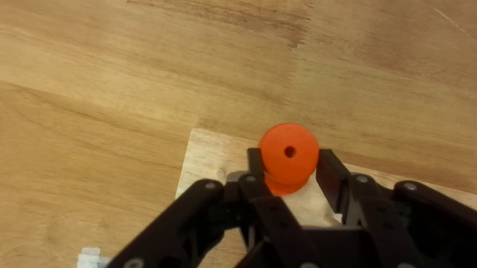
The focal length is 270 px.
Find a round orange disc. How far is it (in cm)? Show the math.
Position in the image: (288, 147)
Edges: (284, 123), (297, 190)
Apparent size = √((297 − 284)² + (190 − 123)²) = 68 px
True size ≈ 4.4 cm
Distance from the camera = focal length × true size / apparent size = 270 × 4.4 / 68 = 17.5 cm
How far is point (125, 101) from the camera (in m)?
0.20
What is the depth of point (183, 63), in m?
0.20
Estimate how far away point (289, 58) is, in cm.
20.7
